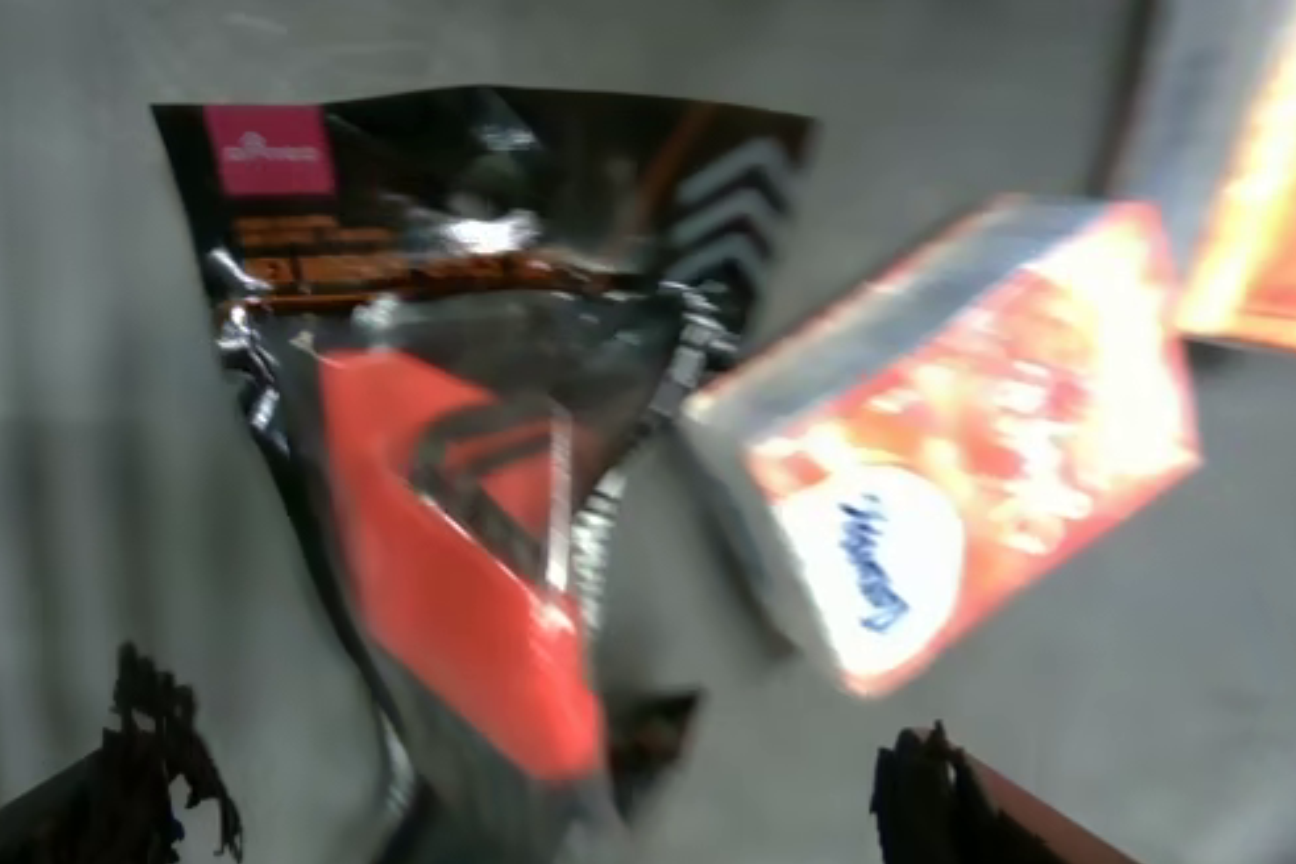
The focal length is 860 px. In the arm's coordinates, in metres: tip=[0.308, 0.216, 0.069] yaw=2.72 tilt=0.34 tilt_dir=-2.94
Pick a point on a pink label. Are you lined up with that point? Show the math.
Pink label: at (270, 151)
Going straight down, the gripper lands at: (438, 591)
Offset right in the picture ≈ -0.023 m
Offset up in the picture ≈ 0.070 m
Picture right, in the arm's axes = (cos(yaw), sin(yaw)) = (cos(2.72), sin(2.72)) = (-0.912, 0.409)
Picture up, in the arm's axes = (-sin(yaw), cos(yaw)) = (-0.409, -0.912)
Move = offset right * picture right + offset up * picture up = -0.023 * (-0.912, 0.409) + 0.070 * (-0.409, -0.912) = (-0.008, -0.073) m
Goal = tip + move = (0.308, 0.216) + (-0.008, -0.073) = (0.300, 0.143) m
Length of the move = sqrt((-0.008)^2 + (-0.073)^2) = 0.073 m
Lined up (within 0.02 m)? 0.073 >= 0.02, so no
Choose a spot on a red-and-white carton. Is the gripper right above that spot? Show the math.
Red-and-white carton: at (952, 449)
Going straight down, the gripper lands at: (438, 591)
Offset right in the picture ≈ 0.075 m
Offset up in the picture ≈ 0.028 m
Picture right, in the arm's axes = (cos(yaw), sin(yaw)) = (cos(2.72), sin(2.72)) = (-0.912, 0.409)
Picture up, in the arm's axes = (-sin(yaw), cos(yaw)) = (-0.409, -0.912)
Move = offset right * picture right + offset up * picture up = 0.075 * (-0.912, 0.409) + 0.028 * (-0.409, -0.912) = (-0.080, 0.005) m
Goal = tip + move = (0.308, 0.216) + (-0.080, 0.005) = (0.228, 0.221) m
Length of the move = sqrt((-0.080)^2 + 0.005^2) = 0.080 m
Lined up (within 0.02 m)? 0.080 >= 0.02, so no
